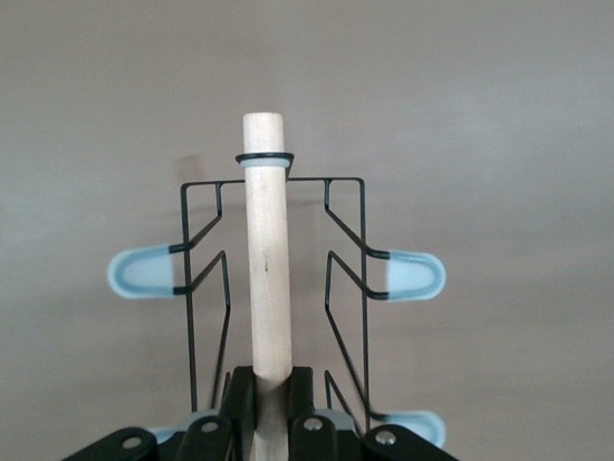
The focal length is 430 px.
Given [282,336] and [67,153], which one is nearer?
[282,336]

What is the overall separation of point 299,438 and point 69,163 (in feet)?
1.328

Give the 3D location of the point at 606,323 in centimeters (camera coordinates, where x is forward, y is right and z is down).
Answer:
(42.2, 29.2, 9.0)

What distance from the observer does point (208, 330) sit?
42.8cm

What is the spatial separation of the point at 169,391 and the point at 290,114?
0.985ft

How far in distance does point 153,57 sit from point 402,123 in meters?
0.249

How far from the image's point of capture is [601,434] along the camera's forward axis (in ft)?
1.405

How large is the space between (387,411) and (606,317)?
23.2 cm

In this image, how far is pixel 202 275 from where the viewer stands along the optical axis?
41.8cm

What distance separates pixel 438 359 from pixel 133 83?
40.3 centimetres

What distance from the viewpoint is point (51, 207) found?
1.389 feet

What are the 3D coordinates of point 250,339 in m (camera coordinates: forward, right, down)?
(0.428, -0.056, 0.108)

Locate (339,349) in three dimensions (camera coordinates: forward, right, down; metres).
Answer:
(0.428, 0.032, 0.118)

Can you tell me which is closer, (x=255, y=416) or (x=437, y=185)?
(x=255, y=416)

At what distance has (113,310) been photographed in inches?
16.85

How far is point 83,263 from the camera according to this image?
1.398 ft

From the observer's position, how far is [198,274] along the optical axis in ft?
1.394

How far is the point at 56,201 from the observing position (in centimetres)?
42.3

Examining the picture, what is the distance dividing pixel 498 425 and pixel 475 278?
5.89 inches

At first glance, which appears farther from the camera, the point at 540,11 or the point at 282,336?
the point at 540,11

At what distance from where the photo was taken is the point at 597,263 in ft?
1.376
